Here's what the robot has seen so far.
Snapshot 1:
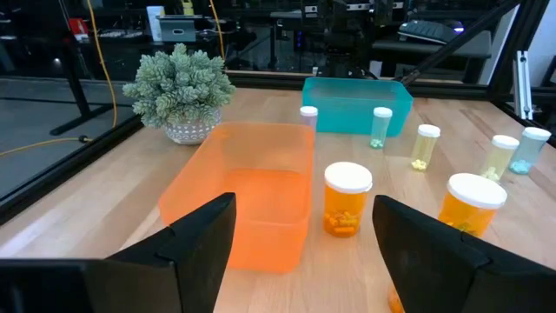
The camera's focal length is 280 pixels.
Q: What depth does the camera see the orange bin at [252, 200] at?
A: about 339 millimeters
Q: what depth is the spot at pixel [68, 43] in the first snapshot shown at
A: about 2059 millimeters
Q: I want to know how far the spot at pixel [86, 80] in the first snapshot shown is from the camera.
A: about 3229 millimeters
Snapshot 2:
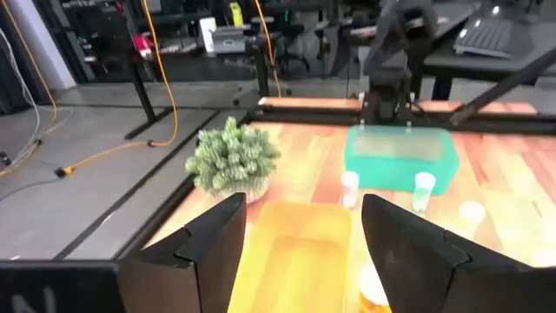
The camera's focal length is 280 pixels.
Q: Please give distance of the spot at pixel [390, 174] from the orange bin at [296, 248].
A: about 210 millimeters
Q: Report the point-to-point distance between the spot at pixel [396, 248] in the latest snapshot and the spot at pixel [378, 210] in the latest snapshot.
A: about 13 millimeters
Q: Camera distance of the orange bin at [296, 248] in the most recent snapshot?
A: about 427 millimeters
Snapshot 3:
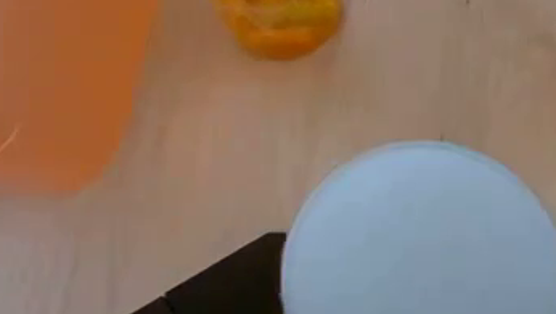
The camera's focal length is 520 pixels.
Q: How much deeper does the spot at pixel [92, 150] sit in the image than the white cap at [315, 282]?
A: about 90 millimeters
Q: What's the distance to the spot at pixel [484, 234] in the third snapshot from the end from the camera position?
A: about 291 millimeters
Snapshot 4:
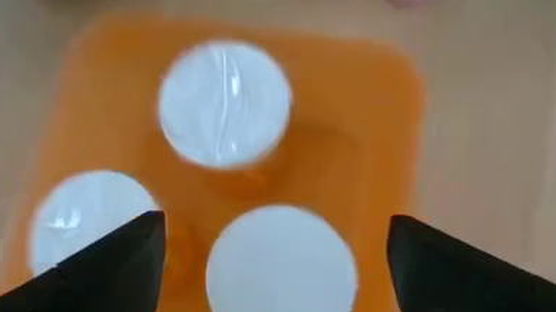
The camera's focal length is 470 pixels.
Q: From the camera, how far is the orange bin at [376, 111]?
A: about 192 millimeters
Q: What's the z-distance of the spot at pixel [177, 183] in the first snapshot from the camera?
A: about 255 millimeters
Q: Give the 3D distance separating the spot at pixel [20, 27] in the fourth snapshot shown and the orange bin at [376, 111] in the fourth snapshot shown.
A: about 201 millimeters
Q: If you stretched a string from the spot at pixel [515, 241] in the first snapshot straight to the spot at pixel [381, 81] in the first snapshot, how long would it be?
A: about 368 millimeters
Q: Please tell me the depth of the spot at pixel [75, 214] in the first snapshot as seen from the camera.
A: about 317 millimeters
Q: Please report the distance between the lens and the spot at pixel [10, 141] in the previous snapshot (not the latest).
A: about 173 millimeters
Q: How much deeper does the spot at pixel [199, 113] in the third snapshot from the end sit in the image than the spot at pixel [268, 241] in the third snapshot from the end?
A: about 2786 millimeters
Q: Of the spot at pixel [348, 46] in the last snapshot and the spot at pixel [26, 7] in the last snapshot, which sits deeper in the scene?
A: the spot at pixel [26, 7] in the last snapshot
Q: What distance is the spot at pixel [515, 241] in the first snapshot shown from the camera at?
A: about 282 millimeters
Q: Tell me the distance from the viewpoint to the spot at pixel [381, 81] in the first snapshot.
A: about 561 millimeters
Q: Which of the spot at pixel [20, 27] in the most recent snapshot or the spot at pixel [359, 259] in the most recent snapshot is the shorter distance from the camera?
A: the spot at pixel [359, 259] in the most recent snapshot
